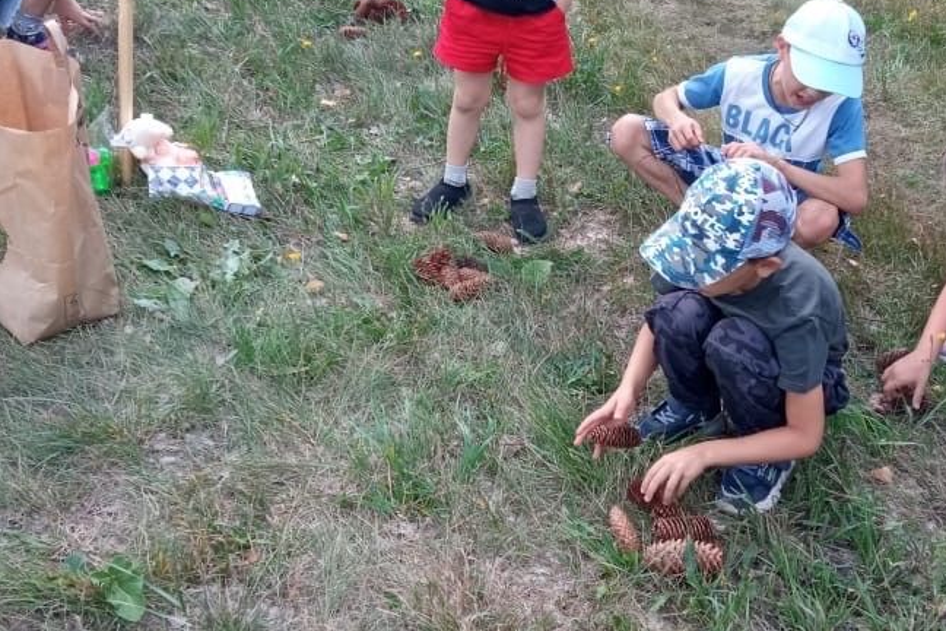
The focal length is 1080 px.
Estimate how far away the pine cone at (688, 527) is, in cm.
237.9
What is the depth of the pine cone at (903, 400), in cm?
290.2
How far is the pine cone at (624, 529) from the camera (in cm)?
239.5
